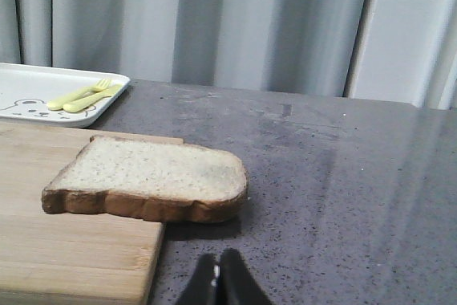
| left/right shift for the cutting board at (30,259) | left: 10.8 centimeters |
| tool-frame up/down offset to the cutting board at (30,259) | down: 5.3 centimeters |
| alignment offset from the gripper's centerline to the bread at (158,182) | left: 4.6 centimeters / down: 3.6 centimeters |
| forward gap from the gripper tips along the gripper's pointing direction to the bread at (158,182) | 16.9 centimeters |
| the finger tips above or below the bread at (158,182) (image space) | below |
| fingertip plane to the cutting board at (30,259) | 9.4 centimeters |
